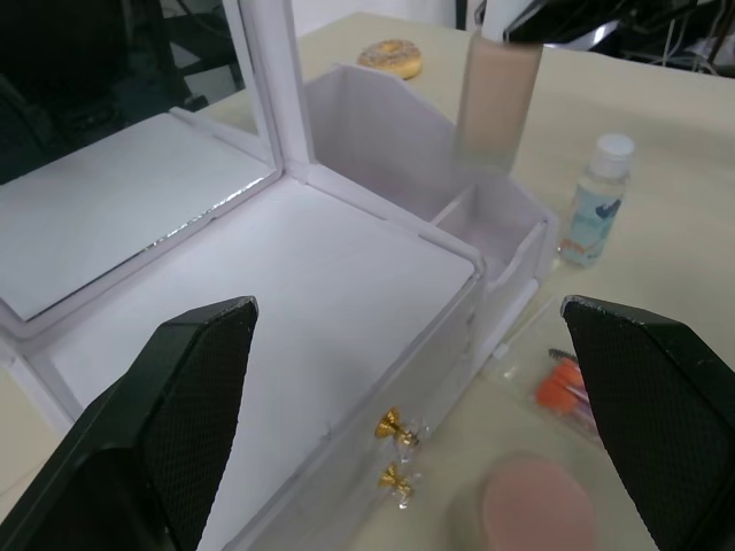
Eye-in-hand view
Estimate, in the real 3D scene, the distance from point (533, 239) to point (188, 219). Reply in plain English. Point (188, 219) lies at a distance from point (533, 239) of about 20.7cm.
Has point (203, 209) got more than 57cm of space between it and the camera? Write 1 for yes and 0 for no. 0
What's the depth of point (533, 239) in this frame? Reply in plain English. The depth of point (533, 239) is 29.0cm.
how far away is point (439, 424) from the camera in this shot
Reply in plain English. The distance from the camera to point (439, 424) is 26.8cm.
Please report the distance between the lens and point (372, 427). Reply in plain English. Point (372, 427) sits 17.7cm from the camera.
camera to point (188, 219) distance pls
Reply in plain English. The depth of point (188, 219) is 22.9cm.
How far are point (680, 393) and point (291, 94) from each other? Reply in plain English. A string stretched from point (680, 393) to point (291, 94) would measure 20.6cm.
